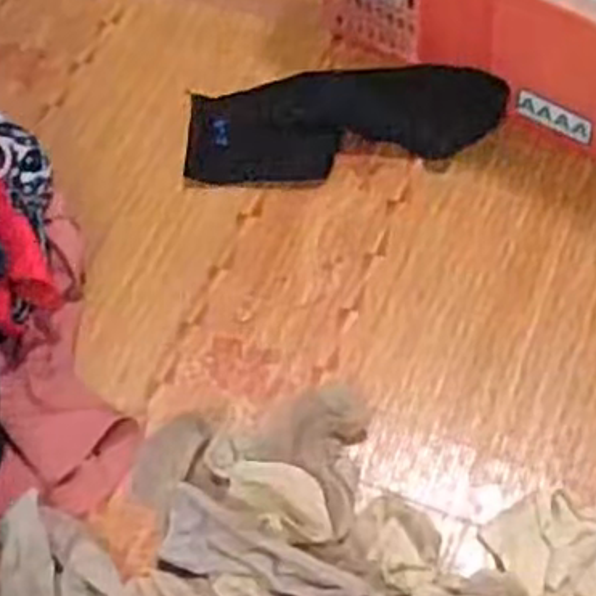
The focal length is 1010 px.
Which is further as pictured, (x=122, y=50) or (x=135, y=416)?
(x=122, y=50)

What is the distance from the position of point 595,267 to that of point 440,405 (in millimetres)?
150

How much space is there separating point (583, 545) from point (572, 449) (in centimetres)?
6.9

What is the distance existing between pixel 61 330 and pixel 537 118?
376mm

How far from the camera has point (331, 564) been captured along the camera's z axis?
0.595 metres

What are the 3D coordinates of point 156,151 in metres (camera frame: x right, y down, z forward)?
(-0.109, -0.113, 0.782)

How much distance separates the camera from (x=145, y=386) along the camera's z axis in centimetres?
68.4

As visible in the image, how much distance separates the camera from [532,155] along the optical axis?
29.85 inches

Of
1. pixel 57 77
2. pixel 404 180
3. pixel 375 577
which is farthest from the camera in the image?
pixel 57 77

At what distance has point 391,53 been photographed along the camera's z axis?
788 mm

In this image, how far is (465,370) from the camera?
674 millimetres

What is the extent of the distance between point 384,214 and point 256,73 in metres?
0.176

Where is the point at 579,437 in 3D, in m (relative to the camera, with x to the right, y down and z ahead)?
(0.181, 0.090, 0.644)

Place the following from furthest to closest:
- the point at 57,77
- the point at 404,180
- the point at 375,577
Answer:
the point at 57,77
the point at 404,180
the point at 375,577

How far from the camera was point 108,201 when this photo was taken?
0.763 meters

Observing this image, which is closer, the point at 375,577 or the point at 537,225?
the point at 375,577

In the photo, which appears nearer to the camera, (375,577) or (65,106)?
(375,577)

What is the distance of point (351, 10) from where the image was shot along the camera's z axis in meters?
0.785

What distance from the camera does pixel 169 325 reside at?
70.7cm

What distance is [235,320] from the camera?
0.705 meters

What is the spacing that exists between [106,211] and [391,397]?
260mm

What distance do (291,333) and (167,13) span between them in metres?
0.328

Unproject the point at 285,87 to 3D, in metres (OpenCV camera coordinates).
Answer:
(-0.010, -0.161, 0.777)
